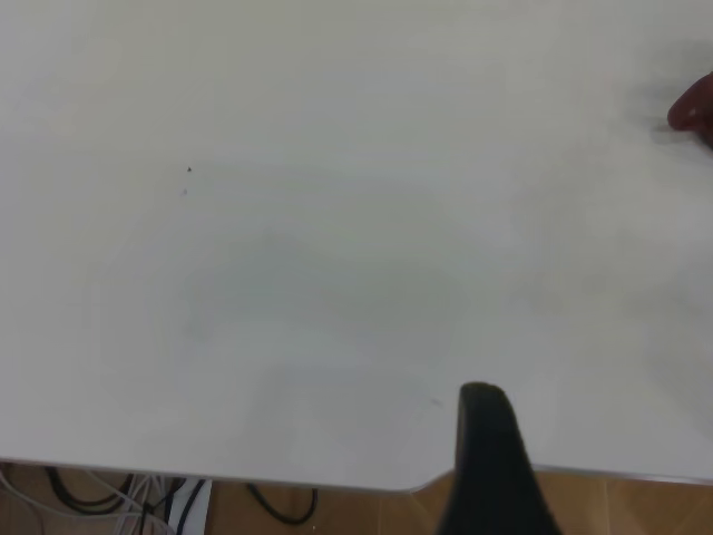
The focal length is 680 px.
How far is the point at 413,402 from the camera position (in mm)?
472

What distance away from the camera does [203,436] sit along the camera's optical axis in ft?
1.498

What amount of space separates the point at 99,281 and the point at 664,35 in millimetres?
535

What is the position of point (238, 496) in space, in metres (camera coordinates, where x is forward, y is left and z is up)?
(1.306, 0.238, -0.421)

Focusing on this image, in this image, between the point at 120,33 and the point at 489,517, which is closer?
the point at 489,517

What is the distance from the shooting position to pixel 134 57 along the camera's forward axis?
592 mm

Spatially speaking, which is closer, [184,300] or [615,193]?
[184,300]

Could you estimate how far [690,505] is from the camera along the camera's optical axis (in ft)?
4.247

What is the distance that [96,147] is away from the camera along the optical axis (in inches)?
21.68

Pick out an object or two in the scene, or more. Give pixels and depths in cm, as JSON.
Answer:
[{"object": "cup", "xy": [696, 110], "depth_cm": 54.2}, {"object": "brown floor", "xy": [624, 507], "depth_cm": 129.1}]

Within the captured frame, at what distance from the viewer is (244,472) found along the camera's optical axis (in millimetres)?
448

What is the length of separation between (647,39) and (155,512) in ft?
3.699

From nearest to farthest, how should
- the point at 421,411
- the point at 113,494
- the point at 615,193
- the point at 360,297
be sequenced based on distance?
the point at 421,411 → the point at 360,297 → the point at 615,193 → the point at 113,494

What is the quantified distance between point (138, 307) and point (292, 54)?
0.861 feet

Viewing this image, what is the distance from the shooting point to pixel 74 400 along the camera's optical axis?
0.463 m

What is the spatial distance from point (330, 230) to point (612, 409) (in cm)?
24.1

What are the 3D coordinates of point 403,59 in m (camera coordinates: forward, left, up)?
(0.605, -0.035, 0.191)

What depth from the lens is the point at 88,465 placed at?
1.470ft
